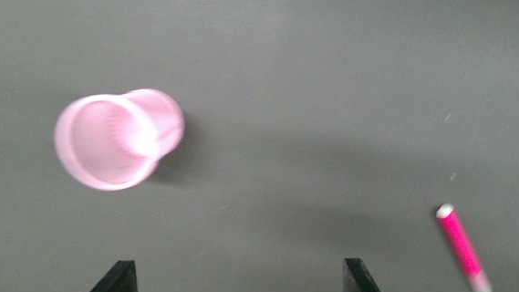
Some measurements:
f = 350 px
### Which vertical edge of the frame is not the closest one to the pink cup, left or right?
right

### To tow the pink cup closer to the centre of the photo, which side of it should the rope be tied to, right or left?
right

